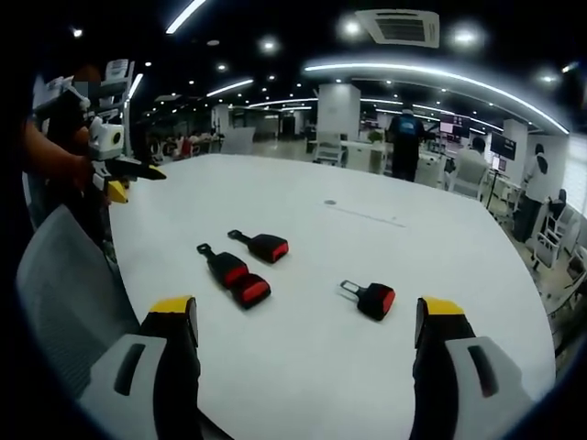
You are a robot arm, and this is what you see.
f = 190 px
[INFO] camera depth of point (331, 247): 40.9cm.
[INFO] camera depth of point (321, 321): 24.3cm.
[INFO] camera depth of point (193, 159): 163.4cm.
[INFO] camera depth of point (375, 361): 17.7cm.
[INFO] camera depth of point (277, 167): 116.1cm.
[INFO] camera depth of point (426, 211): 60.5cm.
